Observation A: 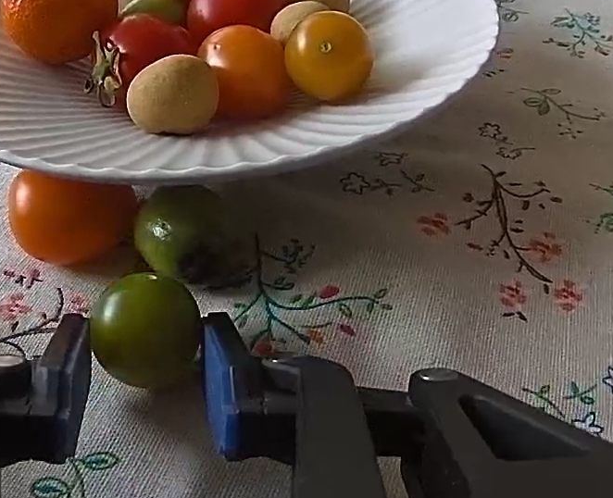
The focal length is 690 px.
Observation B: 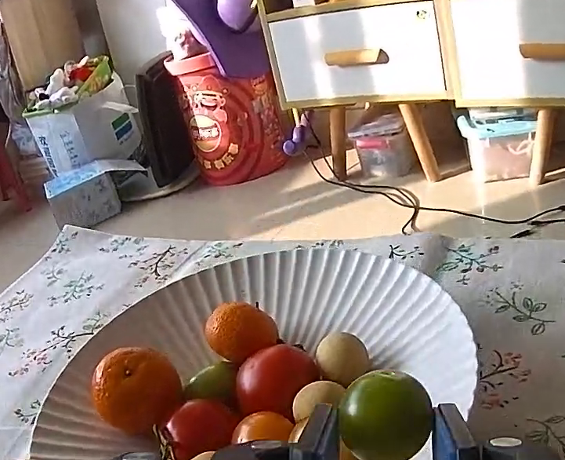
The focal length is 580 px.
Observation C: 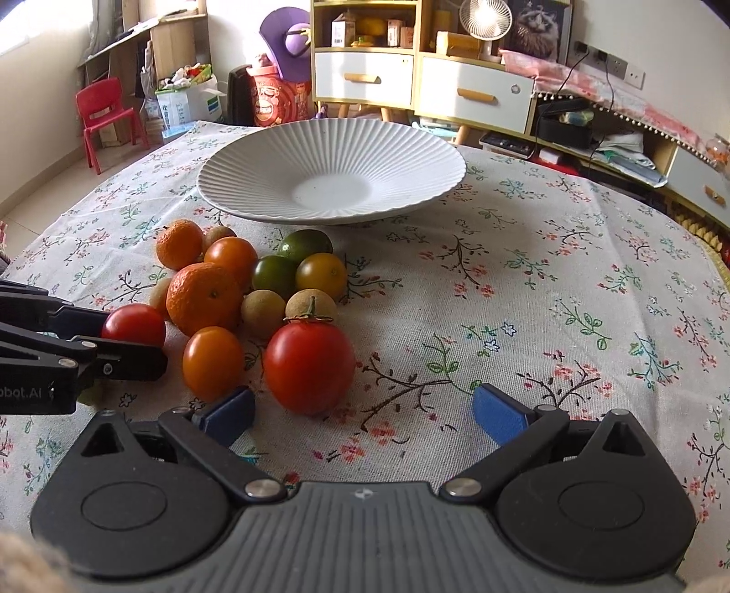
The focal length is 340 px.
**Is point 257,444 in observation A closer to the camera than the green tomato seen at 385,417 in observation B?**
Yes.

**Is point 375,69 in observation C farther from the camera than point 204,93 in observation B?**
No.

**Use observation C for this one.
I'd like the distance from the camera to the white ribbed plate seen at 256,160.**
0.274 metres.

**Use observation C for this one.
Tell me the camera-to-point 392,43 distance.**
0.936 metres.

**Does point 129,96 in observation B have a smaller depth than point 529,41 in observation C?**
No.

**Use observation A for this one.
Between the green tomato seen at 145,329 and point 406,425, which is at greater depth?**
The green tomato seen at 145,329.

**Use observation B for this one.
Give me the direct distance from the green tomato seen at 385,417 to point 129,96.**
1.696 metres.

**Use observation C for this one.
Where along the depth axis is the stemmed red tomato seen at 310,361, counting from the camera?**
0.129 metres.

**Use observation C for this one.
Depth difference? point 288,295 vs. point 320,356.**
0.051 metres.

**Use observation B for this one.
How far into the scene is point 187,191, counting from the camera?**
1.525 metres.

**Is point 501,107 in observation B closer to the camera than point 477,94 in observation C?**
No.

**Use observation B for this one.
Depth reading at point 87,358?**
0.298 metres.

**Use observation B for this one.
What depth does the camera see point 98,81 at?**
1.623 metres.

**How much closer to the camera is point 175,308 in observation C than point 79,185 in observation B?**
1.333 metres.

